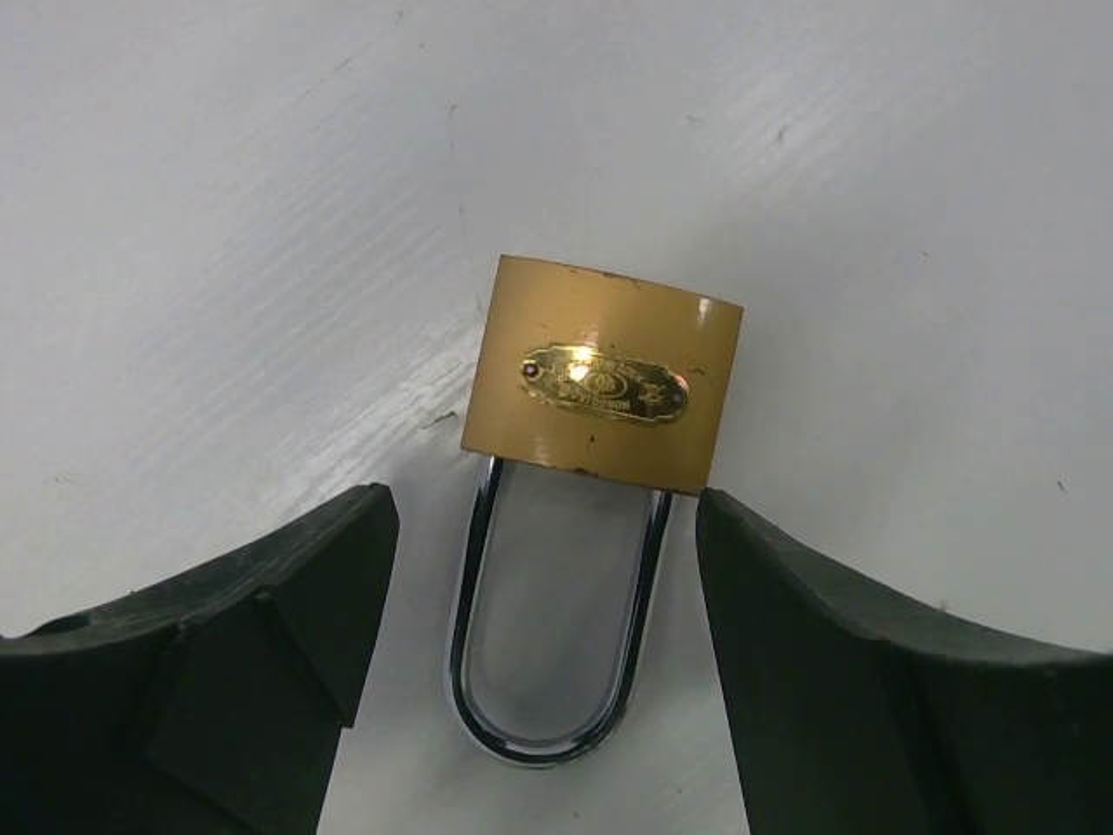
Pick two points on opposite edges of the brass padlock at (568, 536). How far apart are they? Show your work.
True size ≈ 11.7 cm
Edges: (520, 764), (623, 277)
Size in the image = √((623 − 520)² + (764 − 277)²) = 498 px
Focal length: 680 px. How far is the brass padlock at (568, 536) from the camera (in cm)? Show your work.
Distance = focal length × true size / size in the image = 680 × 11.7 / 498 = 16.0 cm
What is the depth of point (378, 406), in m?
0.163
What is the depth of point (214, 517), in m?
0.162
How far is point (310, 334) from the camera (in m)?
0.162
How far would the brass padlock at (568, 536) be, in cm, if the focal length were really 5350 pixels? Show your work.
Distance = focal length × true size / size in the image = 5350 × 11.7 / 498 = 125.7 cm
